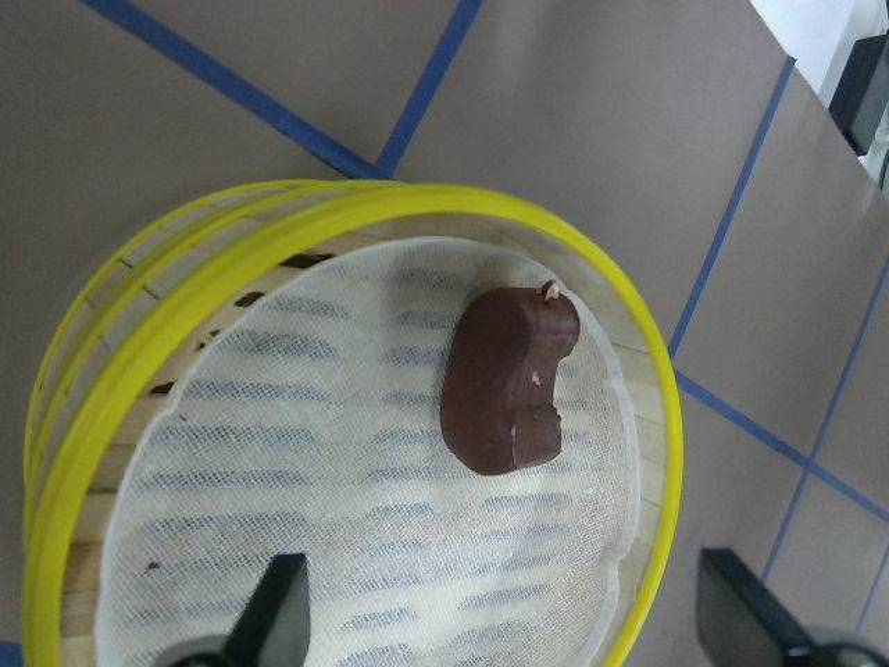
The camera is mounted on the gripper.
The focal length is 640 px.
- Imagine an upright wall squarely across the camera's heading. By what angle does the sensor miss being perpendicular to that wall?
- 34 deg
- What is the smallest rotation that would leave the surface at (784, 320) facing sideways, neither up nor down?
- 90 deg
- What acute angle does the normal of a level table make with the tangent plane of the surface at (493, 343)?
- 22 deg
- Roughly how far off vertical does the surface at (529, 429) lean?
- 84 deg
